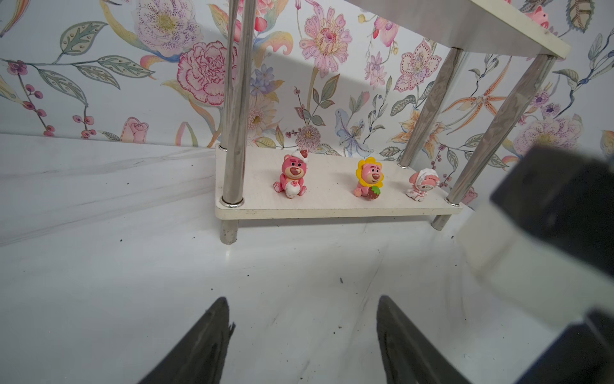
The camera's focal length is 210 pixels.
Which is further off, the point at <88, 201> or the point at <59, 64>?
The point at <59, 64> is deeper.

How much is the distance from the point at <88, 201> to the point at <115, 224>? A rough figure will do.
Somewhere around 0.07 m.

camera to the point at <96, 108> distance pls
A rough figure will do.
It's 0.45 m away.

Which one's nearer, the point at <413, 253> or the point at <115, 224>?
Going with the point at <115, 224>.

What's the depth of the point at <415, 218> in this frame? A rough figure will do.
It's 0.51 m away.

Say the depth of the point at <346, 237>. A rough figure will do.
0.39 m from the camera.

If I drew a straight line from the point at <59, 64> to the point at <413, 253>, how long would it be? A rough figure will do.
I get 0.74 m.

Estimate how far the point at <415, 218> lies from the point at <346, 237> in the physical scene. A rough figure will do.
Estimated: 0.23 m.

